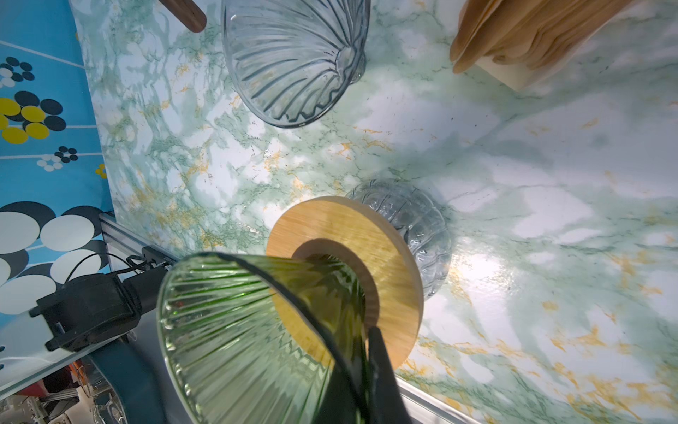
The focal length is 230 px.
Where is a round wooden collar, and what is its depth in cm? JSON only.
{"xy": [333, 225], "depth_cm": 12.1}
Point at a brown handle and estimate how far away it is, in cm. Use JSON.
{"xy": [189, 15], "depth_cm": 22.8}
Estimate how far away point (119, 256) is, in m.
0.56
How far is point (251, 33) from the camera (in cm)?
16.7
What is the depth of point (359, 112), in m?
0.22
